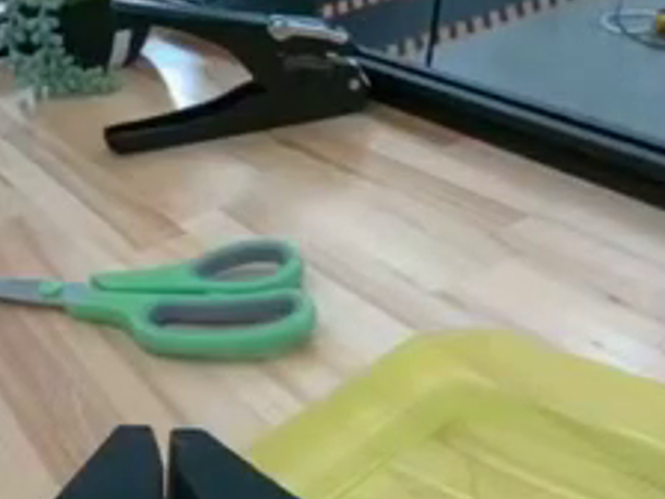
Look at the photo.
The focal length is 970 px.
1. i need the depth for point (630, 185)
Answer in inches. Round it. Just the number.
18
2. i need the depth for point (449, 337)
Answer in inches. Round it. Just the number.
14
3. i need the depth for point (414, 449)
Answer in inches. Round it. Just the number.
13
